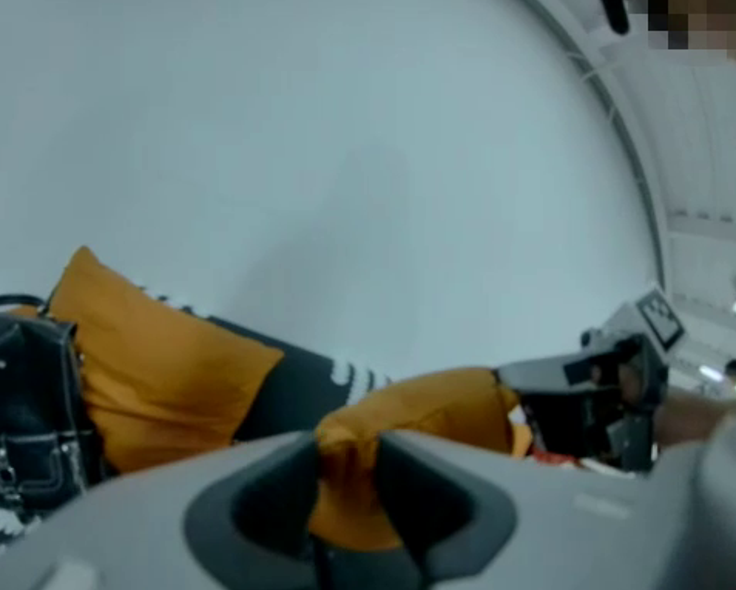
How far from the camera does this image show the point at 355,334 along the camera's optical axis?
640mm

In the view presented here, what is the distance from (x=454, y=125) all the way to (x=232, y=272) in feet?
2.54

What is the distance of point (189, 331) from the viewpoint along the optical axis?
0.36 metres

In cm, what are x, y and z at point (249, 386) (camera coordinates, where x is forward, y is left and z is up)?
(39.7, 23.2, -17.8)

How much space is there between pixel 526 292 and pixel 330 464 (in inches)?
39.97

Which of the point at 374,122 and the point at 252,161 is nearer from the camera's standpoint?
the point at 252,161

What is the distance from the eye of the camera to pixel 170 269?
45.1cm

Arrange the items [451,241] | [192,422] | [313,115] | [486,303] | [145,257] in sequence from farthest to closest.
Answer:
[486,303] > [451,241] > [313,115] > [145,257] > [192,422]

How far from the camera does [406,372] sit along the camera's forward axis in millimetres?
723

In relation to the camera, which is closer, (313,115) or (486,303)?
(313,115)

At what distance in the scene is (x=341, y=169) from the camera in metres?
0.56

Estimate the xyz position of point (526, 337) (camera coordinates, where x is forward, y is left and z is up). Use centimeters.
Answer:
(91.1, -69.8, -17.1)

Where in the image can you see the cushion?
(423, 408)

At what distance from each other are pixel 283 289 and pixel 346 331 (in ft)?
0.67

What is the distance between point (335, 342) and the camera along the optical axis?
624 millimetres

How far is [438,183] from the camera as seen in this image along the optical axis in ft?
2.14

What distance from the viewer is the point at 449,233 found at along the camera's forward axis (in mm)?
689

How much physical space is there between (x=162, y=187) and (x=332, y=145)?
42.7 cm
